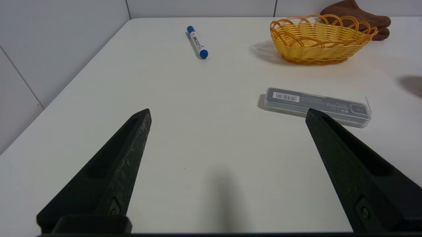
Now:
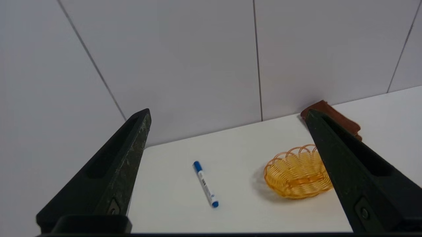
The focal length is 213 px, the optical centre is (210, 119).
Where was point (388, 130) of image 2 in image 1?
[421, 36]
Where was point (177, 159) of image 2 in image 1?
[168, 27]
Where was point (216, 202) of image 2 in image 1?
[205, 51]
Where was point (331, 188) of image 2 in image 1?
[346, 57]
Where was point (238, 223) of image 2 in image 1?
[227, 72]
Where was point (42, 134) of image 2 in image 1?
out of view
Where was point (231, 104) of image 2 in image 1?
out of view
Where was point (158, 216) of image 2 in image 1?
[132, 58]
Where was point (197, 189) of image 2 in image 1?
[185, 46]
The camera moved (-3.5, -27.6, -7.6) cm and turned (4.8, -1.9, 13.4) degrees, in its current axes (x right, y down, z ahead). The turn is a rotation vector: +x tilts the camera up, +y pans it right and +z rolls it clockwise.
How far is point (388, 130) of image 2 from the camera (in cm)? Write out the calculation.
Same point in image 1: (421, 36)
Lens distortion: small
Corrected for the turn = (421, 36) rotated by (-4.8, 1.9, -13.4) degrees = (404, 7)
Shift in y = 7 - 130 = -123 px
Pixels from centre = 7 - 119 = -112 px
Depth = (focal length × move down - pixels from centre × move ahead) / shift = (213 × (-27.6) - (-112) × (-7.6)) / (-123) = (-5878.8 - 851.2) / (-123) = -6730 / (-123) = 54.7 cm
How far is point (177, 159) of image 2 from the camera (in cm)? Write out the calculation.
Same point in image 1: (168, 27)
Lens distortion: small
Corrected for the turn = (168, 27) rotated by (-4.8, 1.9, -13.4) degrees = (159, 59)
Shift in y = 59 - 159 = -100 px
Pixels from centre = 59 - 119 = -60 px
Depth = (focal length × move down - pixels from centre × move ahead) / shift = (213 × (-27.6) - (-60) × (-7.6)) / (-100) = (-5878.8 - 456) / (-100) = -6334.8 / (-100) = 63.3 cm
